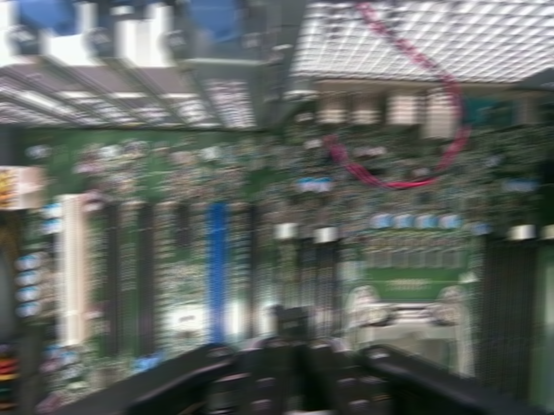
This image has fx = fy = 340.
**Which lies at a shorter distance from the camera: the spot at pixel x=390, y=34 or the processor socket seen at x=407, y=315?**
the spot at pixel x=390, y=34

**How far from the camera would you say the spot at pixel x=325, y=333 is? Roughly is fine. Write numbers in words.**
two hundred seven millimetres

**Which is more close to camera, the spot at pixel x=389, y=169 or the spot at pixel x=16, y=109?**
the spot at pixel x=16, y=109

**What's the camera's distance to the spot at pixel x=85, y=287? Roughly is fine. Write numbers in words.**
one hundred ninety-six millimetres

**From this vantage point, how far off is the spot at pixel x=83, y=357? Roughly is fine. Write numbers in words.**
two hundred five millimetres

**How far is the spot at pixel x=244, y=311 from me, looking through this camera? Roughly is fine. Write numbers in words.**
two hundred five millimetres

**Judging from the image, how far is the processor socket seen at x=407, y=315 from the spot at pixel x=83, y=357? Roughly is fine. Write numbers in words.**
one hundred ninety-seven millimetres

